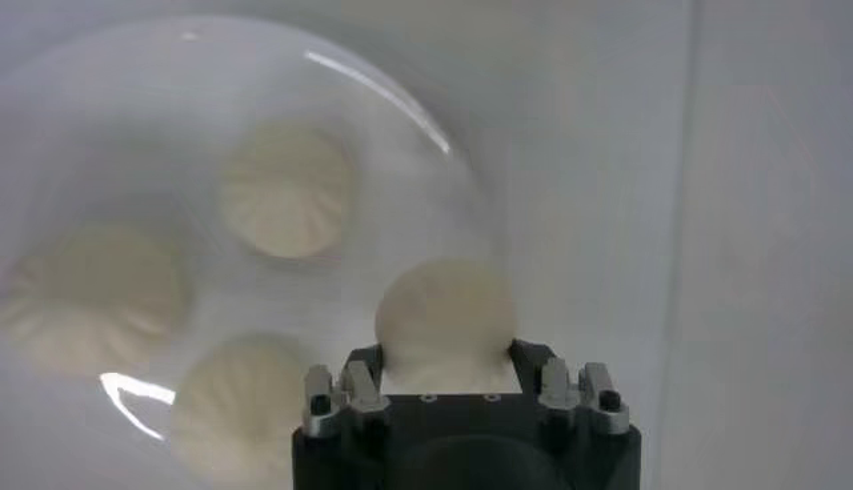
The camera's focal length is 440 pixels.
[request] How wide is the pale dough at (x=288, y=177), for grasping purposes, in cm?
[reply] 7.8 cm
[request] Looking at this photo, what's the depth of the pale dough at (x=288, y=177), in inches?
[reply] 10.9 in
